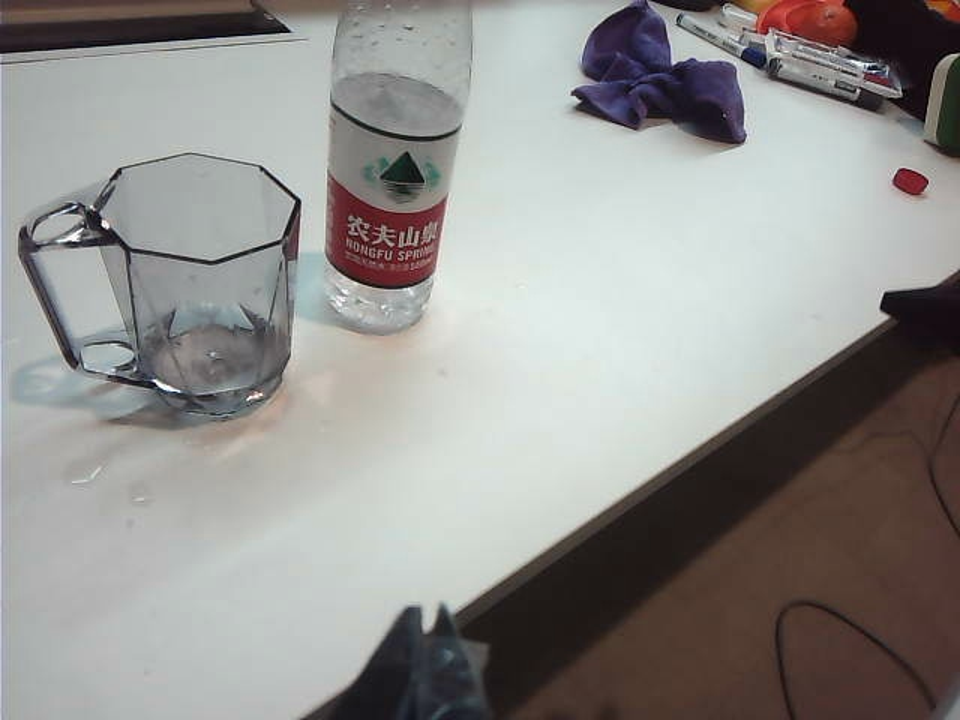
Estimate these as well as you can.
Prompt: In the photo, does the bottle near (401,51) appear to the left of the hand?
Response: Yes.

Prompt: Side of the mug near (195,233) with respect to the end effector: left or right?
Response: Left, judging by the image.

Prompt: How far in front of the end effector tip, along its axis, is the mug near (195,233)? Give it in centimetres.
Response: 24.8 centimetres along the approach axis.

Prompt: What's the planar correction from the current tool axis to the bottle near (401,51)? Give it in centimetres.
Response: Move the gripper 3.3 centimetres left and 5.3 centimetres up.

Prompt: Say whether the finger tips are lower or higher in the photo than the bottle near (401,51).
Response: The finger tips are lower in the photo.

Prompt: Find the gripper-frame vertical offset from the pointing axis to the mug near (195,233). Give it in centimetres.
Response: For the arm to point straight at the mug near (195,233), its up/down shift in the tool frame is 2.5 centimetres down.

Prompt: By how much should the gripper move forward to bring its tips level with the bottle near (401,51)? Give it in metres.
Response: Roughly 0.263 metres.

